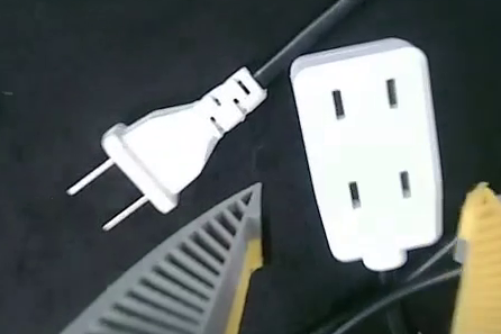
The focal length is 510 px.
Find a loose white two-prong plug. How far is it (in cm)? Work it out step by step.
Position in the image: (162, 153)
Opposite edges: (140, 119), (201, 170)
Size in the image = sqrt((201 - 140)^2 + (170 - 119)^2) = 80 px
Real size ≈ 2.0 cm
Depth = focal length * real size / size in the image = 510 * 2.0 / 80 = 12.8 cm
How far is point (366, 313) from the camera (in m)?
0.148
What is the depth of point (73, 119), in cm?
13.4
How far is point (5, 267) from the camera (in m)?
0.146
